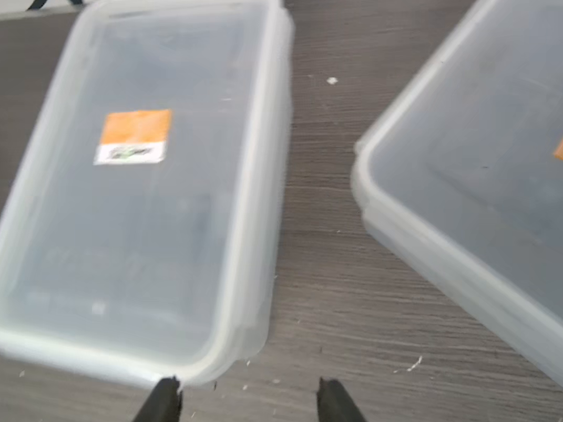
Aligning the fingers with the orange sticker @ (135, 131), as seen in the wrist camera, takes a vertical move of 27 mm up.
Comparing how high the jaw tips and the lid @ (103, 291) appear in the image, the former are lower.
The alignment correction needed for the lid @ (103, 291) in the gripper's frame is 77 mm to the left and 29 mm down.
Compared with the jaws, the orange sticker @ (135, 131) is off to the left.
